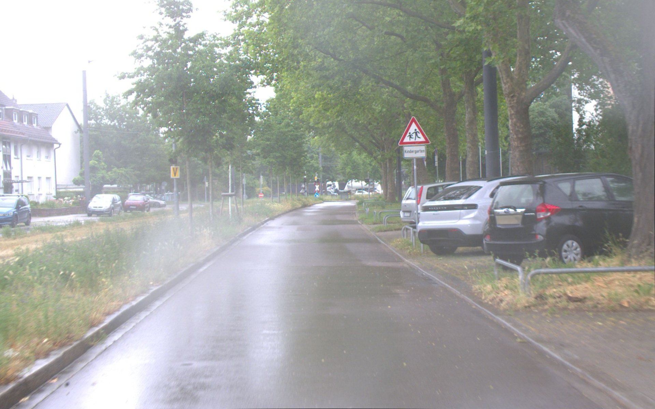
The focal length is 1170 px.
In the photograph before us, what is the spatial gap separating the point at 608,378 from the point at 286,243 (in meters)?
21.7

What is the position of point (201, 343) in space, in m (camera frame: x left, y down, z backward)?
(1.25, 1.43, -11.74)

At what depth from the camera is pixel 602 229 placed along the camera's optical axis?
1909 cm

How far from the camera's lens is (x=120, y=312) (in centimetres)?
1328

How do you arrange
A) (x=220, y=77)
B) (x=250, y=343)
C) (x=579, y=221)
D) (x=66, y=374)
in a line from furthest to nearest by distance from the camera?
(x=220, y=77) > (x=579, y=221) > (x=250, y=343) > (x=66, y=374)

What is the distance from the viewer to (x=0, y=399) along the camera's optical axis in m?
8.07

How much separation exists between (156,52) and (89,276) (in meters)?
17.1

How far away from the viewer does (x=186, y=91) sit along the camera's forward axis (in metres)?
31.5

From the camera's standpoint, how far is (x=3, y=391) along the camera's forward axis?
8.48m

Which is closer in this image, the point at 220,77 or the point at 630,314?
the point at 630,314

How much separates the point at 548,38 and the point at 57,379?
95.5ft

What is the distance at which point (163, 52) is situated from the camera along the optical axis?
31582 millimetres

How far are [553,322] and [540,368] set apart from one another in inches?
112

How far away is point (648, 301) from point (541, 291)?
1332 mm

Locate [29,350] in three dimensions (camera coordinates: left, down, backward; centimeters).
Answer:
(244, 124, -965)

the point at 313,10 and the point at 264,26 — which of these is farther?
the point at 264,26

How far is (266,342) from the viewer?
11.6 metres

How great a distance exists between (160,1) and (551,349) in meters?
22.2

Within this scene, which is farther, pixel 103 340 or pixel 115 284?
pixel 115 284

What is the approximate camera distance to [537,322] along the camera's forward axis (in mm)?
12918

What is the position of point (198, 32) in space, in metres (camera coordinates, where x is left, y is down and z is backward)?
(3.43, -4.51, -31.58)

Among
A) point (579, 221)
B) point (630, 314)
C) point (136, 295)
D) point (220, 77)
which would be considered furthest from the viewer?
point (220, 77)

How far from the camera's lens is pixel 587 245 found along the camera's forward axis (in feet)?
62.0
